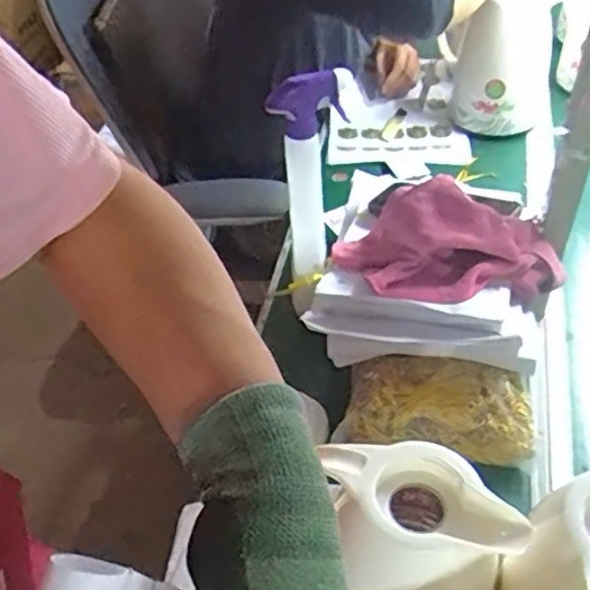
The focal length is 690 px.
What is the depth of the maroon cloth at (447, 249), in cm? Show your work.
Edge pixels: (330, 258), (562, 265)
Actual size ≈ 23.8 cm
Size in pixels = √((562 - 330)² + (265 - 258)²) = 232 px
Depth = focal length × actual size / size in pixels = 690 × 23.8 / 232 = 70.8 cm
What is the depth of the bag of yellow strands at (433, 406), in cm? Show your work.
Edge pixels: (349, 393), (533, 422)
Actual size ≈ 19.1 cm
Size in pixels = √((533 - 349)² + (422 - 393)²) = 186 px
Depth = focal length × actual size / size in pixels = 690 × 19.1 / 186 = 70.9 cm
